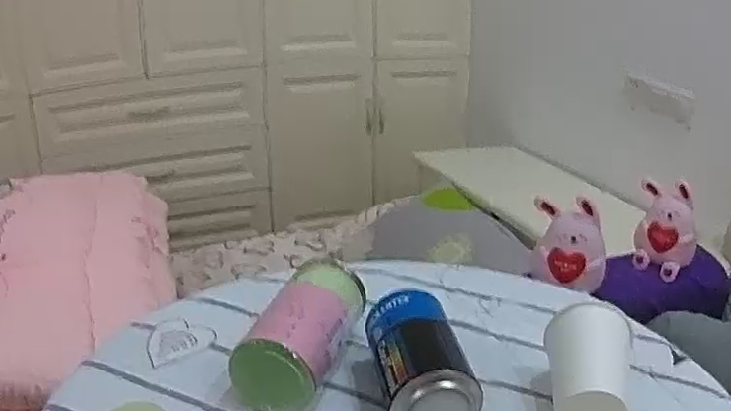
Turn the picture a full 360 degrees. Is the blue can seen at (424, 376) now to the left or right of the white paper cup?
[A] right
[B] left
B
If the arm is centered on the white paper cup and needs to be centered on the pink-and-green can seen at (295, 337), does it move right or left in the camera view?
[A] left
[B] right
A
Poking the blue can seen at (424, 376) so it drifts toward the pink-and-green can seen at (295, 337): right or left side, as the camera sees it?
[A] left
[B] right
B
